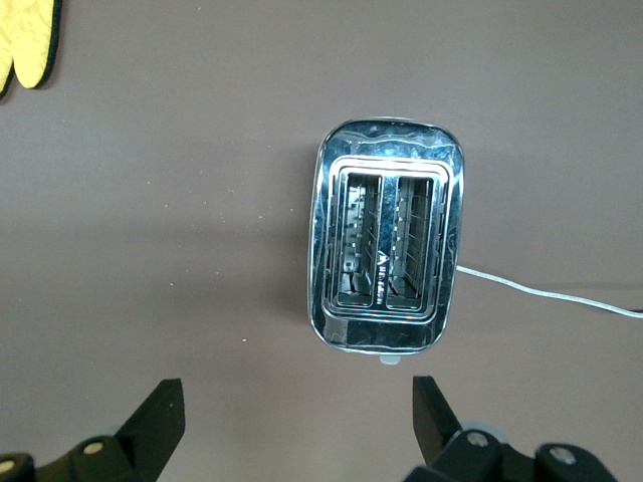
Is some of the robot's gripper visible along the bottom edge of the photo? Yes, it is
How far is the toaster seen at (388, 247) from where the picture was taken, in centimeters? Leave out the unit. 40
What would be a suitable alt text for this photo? A shiny two-slot toaster seen from above on a plain grey-brown surface, with a yellow item in the corner and black gripper parts below.
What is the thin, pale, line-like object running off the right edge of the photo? A power cord
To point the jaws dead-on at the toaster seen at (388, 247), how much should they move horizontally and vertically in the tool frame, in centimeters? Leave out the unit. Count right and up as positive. (+8, +3)
